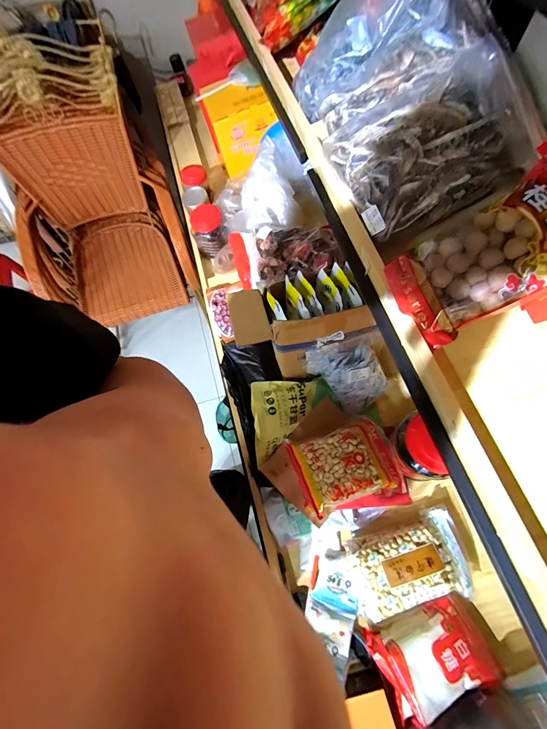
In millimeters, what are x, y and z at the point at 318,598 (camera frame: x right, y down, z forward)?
(92, 483, 677)

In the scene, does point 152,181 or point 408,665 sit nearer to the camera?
point 408,665

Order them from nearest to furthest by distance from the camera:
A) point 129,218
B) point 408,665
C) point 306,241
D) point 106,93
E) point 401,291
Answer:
point 401,291 < point 408,665 < point 306,241 < point 106,93 < point 129,218

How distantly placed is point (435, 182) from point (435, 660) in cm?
77.9

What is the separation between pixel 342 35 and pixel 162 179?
0.76 metres

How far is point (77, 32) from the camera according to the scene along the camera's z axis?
1.05 meters

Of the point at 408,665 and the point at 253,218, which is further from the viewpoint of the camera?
the point at 253,218

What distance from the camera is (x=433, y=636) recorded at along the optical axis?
58.0 centimetres

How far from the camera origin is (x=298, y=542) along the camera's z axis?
729mm

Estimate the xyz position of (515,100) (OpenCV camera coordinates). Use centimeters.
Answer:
(37.8, -41.3, 50.2)

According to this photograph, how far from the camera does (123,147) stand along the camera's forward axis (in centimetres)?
103.1

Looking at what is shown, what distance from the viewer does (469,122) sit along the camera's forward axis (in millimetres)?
466

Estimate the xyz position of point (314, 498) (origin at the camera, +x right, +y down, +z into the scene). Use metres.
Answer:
(0.077, 0.252, 0.611)

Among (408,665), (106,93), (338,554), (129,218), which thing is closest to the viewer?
(408,665)

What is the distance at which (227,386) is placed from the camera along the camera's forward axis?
33.09 inches

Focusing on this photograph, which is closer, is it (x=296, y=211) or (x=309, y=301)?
(x=309, y=301)

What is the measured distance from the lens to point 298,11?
2.019ft

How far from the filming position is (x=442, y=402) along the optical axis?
442 mm

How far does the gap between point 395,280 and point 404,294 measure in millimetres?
31

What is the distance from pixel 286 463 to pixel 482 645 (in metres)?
0.47

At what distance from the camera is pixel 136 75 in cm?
137.9

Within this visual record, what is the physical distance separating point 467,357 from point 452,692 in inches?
21.83

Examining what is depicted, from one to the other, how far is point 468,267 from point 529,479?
0.929 ft
